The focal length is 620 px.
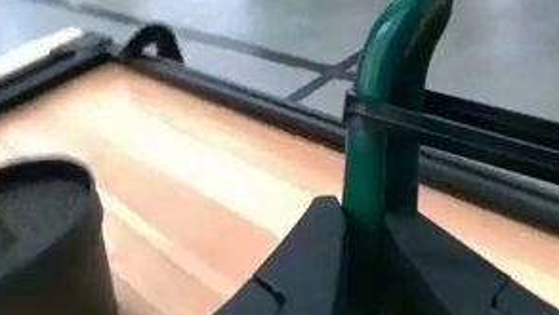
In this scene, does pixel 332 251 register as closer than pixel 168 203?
Yes

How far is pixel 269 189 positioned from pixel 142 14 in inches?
126.63

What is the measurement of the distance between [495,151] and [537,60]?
2335 millimetres

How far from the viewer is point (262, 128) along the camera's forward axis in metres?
0.55

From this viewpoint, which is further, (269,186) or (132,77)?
(132,77)

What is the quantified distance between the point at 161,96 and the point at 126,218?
0.20m

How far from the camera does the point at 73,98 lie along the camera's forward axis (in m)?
0.69

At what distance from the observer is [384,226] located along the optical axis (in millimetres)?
96

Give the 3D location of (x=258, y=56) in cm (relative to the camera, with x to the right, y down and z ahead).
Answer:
(-9.0, -44.6, 271.2)

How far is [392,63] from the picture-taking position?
98 millimetres

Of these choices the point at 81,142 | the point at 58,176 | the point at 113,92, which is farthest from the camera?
the point at 113,92

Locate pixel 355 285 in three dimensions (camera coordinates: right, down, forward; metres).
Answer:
(0.012, 0.020, 0.099)

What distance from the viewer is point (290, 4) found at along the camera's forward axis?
3180 mm

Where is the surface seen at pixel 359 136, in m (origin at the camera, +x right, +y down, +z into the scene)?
(0.013, -0.003, 0.100)

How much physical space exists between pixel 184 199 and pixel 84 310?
0.15 meters

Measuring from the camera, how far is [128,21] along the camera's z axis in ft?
11.31

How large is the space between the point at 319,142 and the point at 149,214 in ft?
0.49

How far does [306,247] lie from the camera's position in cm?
8.5

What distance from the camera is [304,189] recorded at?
0.47m

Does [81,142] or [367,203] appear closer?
[367,203]

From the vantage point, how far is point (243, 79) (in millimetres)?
2553

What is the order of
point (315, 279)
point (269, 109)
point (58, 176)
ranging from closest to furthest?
1. point (315, 279)
2. point (58, 176)
3. point (269, 109)

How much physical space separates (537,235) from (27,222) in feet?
1.00
